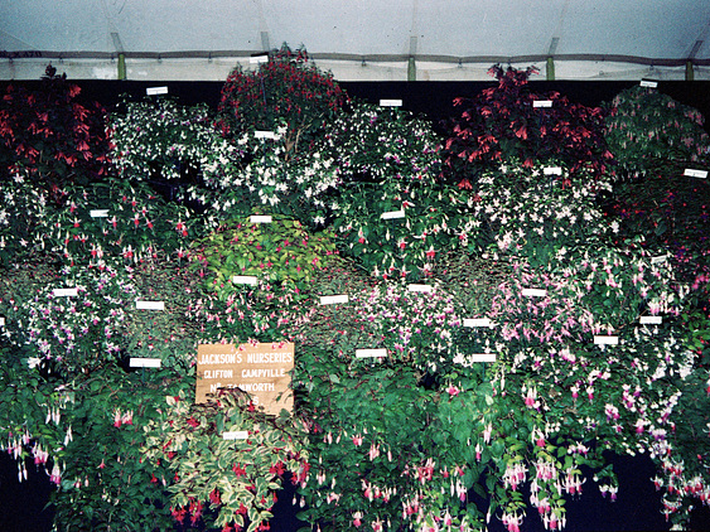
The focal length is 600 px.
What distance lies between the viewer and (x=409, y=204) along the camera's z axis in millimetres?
4385

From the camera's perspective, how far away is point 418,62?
6.25 metres

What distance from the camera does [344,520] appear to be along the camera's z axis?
3576 millimetres

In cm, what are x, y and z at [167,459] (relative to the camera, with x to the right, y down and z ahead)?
(-111, 115, 360)

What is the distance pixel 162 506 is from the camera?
4271 mm

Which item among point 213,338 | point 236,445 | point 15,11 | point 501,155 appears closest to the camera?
point 236,445

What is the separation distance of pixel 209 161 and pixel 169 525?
2747 millimetres

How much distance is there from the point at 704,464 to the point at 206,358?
3.20 m

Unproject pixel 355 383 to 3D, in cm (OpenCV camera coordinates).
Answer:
(0, 71, 364)

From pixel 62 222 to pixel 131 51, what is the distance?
2558mm

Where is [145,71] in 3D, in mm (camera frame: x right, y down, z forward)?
(-2167, -2020, 6299)

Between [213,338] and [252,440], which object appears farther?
[213,338]

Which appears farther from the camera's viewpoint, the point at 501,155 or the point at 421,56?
the point at 421,56

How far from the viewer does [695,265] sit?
4.10 m

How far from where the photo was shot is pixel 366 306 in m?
4.00

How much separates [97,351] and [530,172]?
3.43 meters

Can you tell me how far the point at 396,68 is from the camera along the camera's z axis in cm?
628

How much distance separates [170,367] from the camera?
14.1 ft

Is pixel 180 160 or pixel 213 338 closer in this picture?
pixel 213 338

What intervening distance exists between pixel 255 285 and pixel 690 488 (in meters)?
3.14

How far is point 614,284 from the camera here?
3.98 m

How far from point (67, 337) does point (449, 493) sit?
8.93ft

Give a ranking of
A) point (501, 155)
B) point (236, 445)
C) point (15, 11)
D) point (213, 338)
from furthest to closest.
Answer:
point (15, 11) → point (501, 155) → point (213, 338) → point (236, 445)
